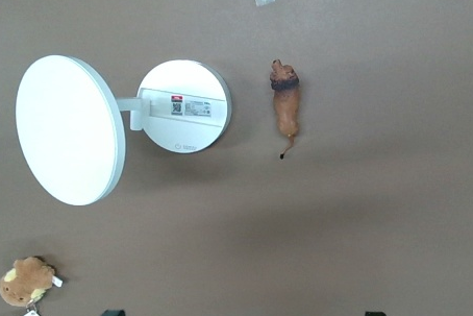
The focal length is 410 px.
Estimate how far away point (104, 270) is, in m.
0.61
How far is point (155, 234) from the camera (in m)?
0.59
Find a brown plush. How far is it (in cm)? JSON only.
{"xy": [24, 284], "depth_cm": 58.6}
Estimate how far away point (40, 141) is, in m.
0.33
